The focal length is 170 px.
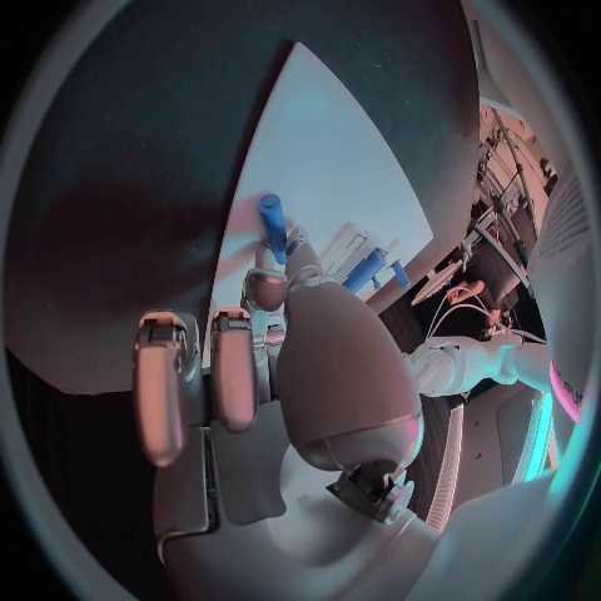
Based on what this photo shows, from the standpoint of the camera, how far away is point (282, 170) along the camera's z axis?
0.09m

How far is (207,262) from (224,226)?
0.03 metres

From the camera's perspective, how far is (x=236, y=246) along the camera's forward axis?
119 mm

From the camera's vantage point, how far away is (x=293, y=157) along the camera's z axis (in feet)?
0.29

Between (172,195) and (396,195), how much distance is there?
0.645 feet

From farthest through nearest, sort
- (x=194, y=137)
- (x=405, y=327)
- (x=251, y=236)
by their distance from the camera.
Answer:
(x=405, y=327)
(x=251, y=236)
(x=194, y=137)

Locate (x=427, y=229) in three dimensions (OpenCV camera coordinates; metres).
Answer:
(0.244, -0.103, 0.244)

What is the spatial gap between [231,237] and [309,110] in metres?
0.08

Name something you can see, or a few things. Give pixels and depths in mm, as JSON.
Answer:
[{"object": "small blue cylindrical peg", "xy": [271, 222], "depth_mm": 103}]

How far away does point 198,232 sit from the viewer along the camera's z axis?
100mm

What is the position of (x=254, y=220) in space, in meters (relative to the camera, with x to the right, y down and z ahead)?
(-0.028, -0.044, 0.110)

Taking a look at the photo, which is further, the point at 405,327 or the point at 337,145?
the point at 405,327

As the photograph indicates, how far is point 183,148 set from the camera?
0.06 metres

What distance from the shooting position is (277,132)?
0.07m

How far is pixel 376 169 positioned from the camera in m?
0.12

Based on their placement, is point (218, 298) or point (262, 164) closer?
point (262, 164)

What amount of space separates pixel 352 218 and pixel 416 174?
0.09m

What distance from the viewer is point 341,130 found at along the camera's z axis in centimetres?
8.3
